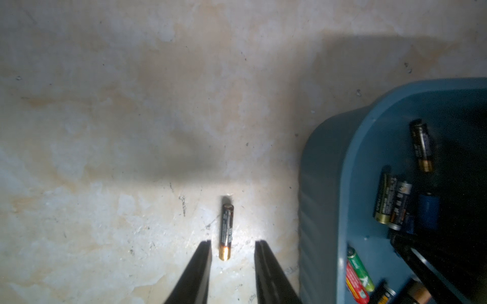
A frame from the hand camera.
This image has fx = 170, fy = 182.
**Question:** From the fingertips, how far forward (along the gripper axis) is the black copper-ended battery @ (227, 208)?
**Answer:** 4.2 centimeters

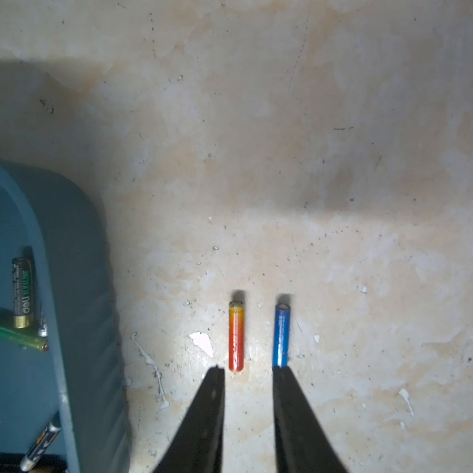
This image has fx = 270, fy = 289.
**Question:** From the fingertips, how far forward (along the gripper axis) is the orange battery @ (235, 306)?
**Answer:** 7.0 centimeters

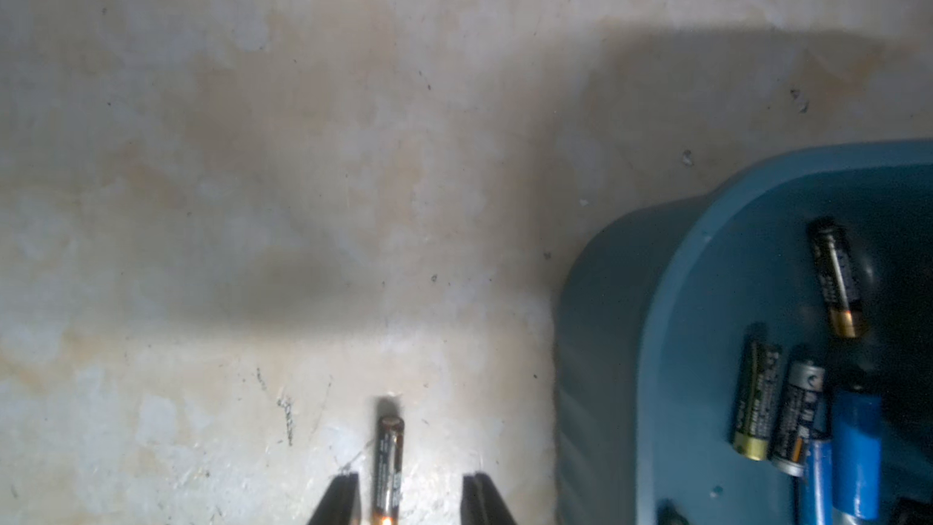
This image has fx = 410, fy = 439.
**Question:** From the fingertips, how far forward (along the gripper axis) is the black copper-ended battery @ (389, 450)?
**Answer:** 3.8 centimeters

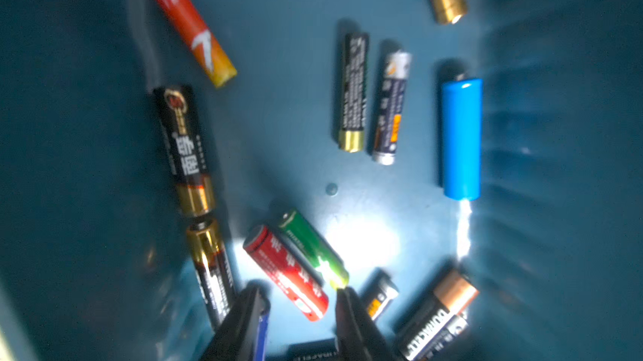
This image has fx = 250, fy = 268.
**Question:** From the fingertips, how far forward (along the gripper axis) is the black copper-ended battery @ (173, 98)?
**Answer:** 3.2 centimeters

